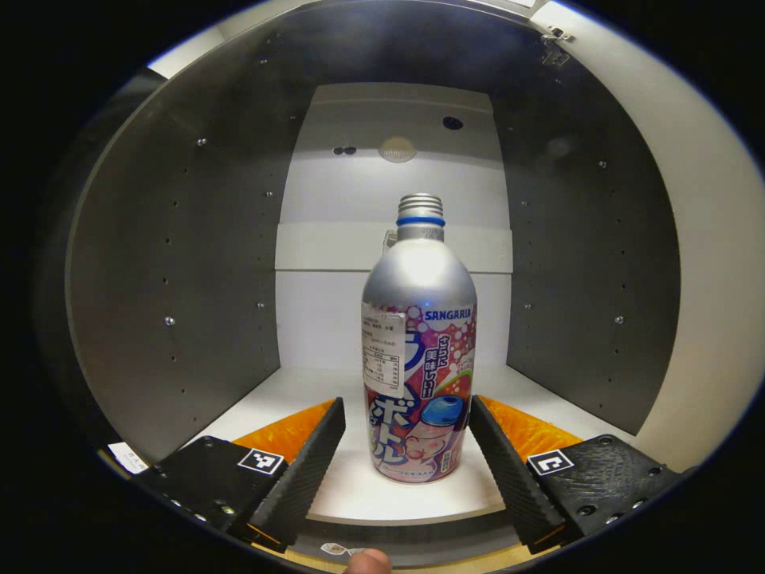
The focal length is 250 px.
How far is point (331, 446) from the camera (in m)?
0.11
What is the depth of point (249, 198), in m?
0.22
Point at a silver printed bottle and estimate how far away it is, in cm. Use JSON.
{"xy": [419, 300], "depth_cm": 10.5}
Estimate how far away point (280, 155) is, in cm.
27.5
